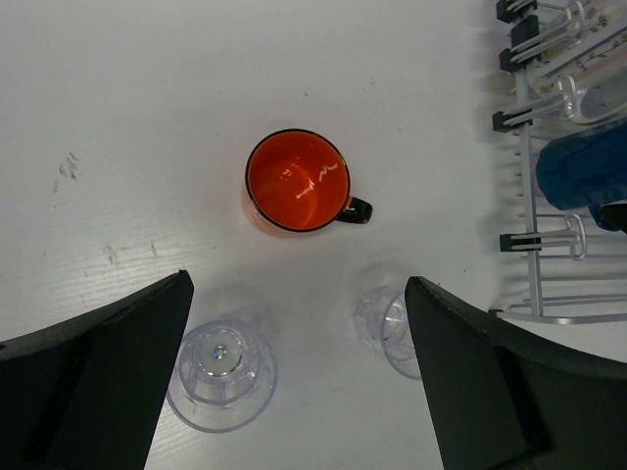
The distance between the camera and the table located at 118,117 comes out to 36.6 cm.
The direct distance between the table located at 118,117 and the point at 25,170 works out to 9.3 cm.
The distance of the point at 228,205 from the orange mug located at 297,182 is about 7.4 cm.
